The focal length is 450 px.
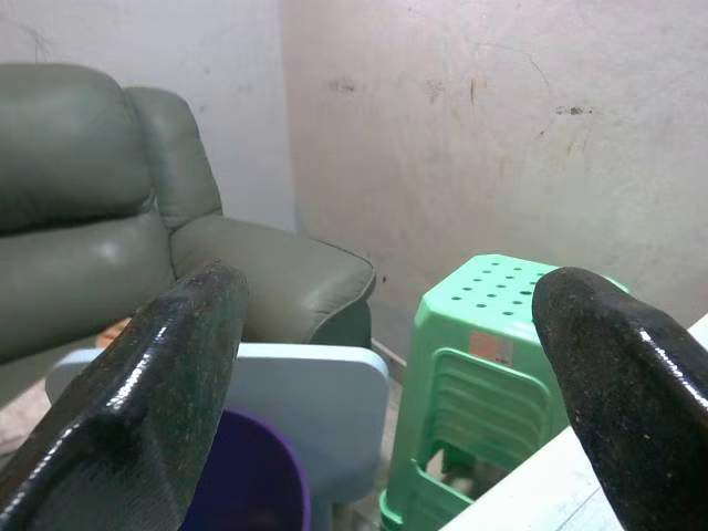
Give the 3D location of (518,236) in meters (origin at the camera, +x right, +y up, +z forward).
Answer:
(0.327, 0.053, 0.900)

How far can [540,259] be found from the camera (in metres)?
0.873

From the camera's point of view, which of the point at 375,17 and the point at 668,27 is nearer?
the point at 668,27

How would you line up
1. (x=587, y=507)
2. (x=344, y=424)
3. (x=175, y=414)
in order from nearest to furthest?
(x=175, y=414) → (x=587, y=507) → (x=344, y=424)

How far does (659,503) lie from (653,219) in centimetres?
77.8

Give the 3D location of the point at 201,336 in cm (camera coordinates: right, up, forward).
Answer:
(-2.5, -1.2, 7.4)

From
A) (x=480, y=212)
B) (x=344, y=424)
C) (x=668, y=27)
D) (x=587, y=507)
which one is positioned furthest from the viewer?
(x=480, y=212)

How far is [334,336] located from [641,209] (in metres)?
0.543

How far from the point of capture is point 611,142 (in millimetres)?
725

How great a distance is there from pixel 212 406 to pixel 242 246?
0.891m

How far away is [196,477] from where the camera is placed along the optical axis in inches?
2.95

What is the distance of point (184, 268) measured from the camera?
102.0 centimetres

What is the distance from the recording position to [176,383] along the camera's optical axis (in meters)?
0.065

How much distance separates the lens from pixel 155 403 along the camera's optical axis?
0.060m

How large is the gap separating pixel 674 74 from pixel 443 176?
46.3 centimetres

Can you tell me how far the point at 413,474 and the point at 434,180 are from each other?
0.624m

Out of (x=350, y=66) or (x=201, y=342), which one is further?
(x=350, y=66)

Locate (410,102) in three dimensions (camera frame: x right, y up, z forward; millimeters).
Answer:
(130, 372, 1041)

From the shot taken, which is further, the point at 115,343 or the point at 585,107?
the point at 585,107

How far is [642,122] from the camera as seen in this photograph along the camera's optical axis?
68.3 cm

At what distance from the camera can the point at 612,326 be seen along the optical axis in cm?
7.2

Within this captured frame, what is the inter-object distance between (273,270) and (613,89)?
2.141ft

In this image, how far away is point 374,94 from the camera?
1.136 metres
